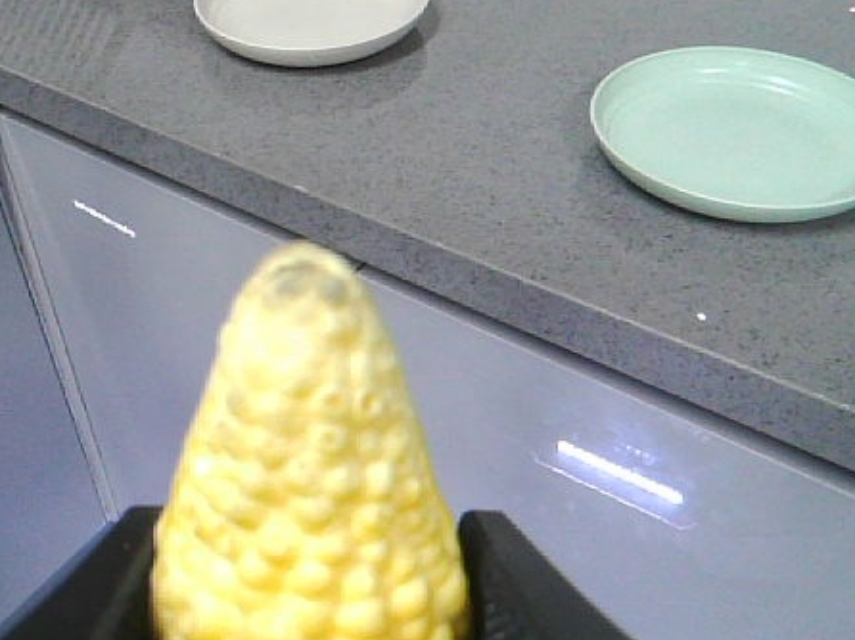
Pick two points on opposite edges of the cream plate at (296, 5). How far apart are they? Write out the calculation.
Actual size ≈ 19.5 cm
Edge pixels: (194, 5), (426, 5)
Size in the image = 426 - 194 = 232 px
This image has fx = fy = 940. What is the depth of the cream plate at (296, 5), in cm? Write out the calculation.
Distance from the camera = focal length · actual size / size in the image = 940 · 19.5 / 232 = 79.0 cm
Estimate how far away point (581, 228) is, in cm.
60.4
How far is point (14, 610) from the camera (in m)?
1.248
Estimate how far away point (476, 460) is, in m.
0.708
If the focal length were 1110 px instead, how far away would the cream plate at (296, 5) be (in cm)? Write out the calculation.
Distance from the camera = focal length · actual size / size in the image = 1110 · 19.5 / 232 = 93.3 cm
